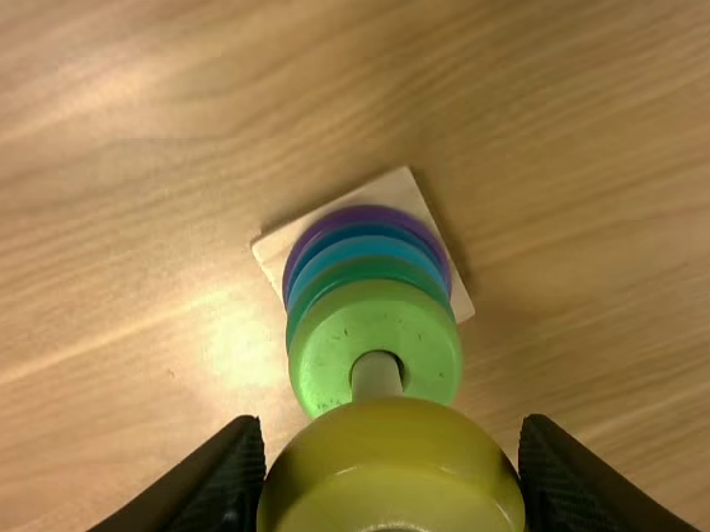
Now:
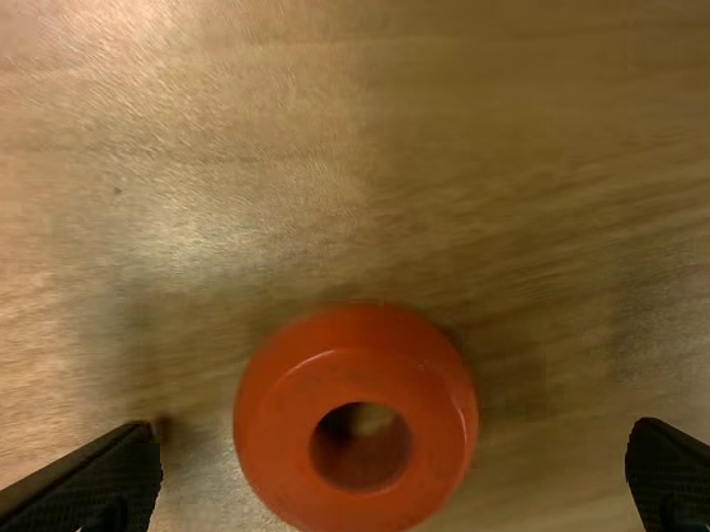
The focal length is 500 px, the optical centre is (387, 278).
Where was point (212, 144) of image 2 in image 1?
[117, 458]
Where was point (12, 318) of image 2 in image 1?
[65, 517]
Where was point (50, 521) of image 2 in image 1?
on the gripper
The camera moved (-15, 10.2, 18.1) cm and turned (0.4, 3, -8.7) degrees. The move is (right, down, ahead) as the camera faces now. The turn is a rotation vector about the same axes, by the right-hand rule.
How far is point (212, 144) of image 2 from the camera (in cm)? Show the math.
Match in image 1: (117, 458)
Lens distortion: small
With the camera's turn undone = (117, 458) rotated by (-0.4, -3, 8.7) degrees = (56, 421)
Parallax in y = 421 - 144 = 277 px
Pixels from centre = 421 - 278 = 143 px
Depth = (focal length * move down - pixels from centre * move ahead) / parallax = (500 * 10.2 - 143 * 18.1) / 277 = (5100 - 2588.3) / 277 = 2511.7 / 277 = 9.1 cm
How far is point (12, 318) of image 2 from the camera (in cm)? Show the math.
Match in image 1: (65, 517)
Lens distortion: small
With the camera's turn undone = (65, 517) rotated by (-0.4, -3, 8.7) degrees = (-9, 475)
Parallax in y = 475 - 318 = 157 px
Pixels from centre = 475 - 278 = 197 px
Depth = (focal length * move down - pixels from centre * move ahead) / parallax = (500 * 10.2 - 197 * 18.1) / 157 = (5100 - 3565.7) / 157 = 1534.3 / 157 = 9.8 cm
